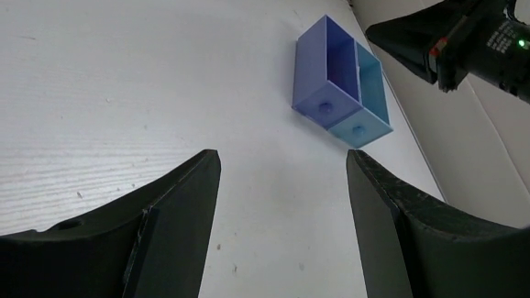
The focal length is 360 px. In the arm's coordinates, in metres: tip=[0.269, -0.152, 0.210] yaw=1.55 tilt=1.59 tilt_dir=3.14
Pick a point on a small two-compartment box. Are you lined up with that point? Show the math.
Small two-compartment box: pixel (339, 93)
Where the gripper would land if lowered vertically: (107, 271)
Gap right in the image ≈ 0.206 m
Gap up in the image ≈ 0.267 m
Image right, in the arm's axes = (cos(yaw), sin(yaw)) = (cos(1.55), sin(1.55)) = (0.021, 1.000)
Image up, in the arm's axes = (-sin(yaw), cos(yaw)) = (-1.000, 0.021)
Move = gap right × image right + gap up × image up = 0.206 × (0.021, 1.000) + 0.267 × (-1.000, 0.021) = (-0.263, 0.212) m
New position = tip + move = (0.269, -0.152) + (-0.263, 0.212) = (0.006, 0.060) m
Length of the move = √((-0.263)² + 0.212²) = 0.338 m
Lined up (within 0.02 m)? 0.338 ≥ 0.02, so no
